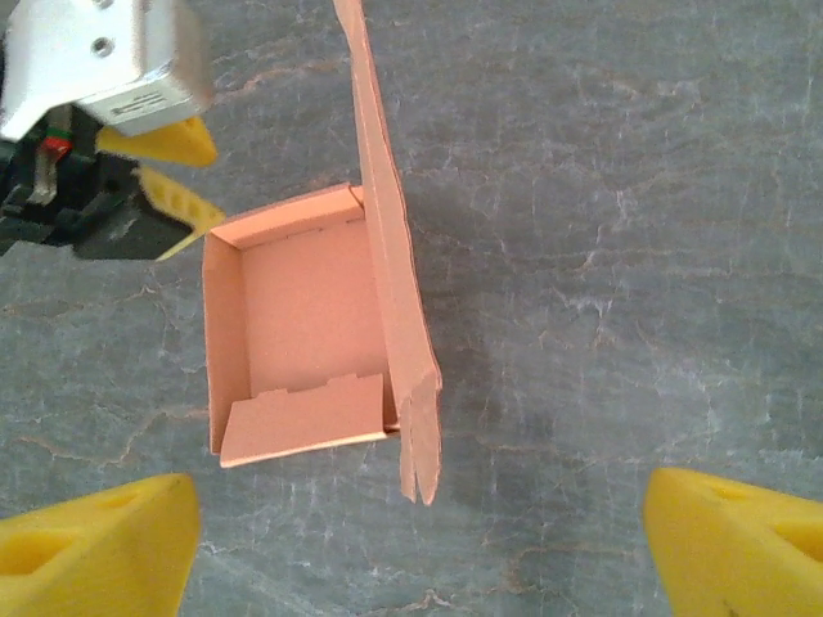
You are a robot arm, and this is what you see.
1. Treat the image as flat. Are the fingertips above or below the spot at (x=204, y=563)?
above
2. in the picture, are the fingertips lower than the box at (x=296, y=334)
yes
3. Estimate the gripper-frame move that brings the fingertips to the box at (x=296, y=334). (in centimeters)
left 8.1 centimeters, down 9.3 centimeters, forward 22.5 centimeters
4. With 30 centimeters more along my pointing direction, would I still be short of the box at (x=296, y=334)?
no
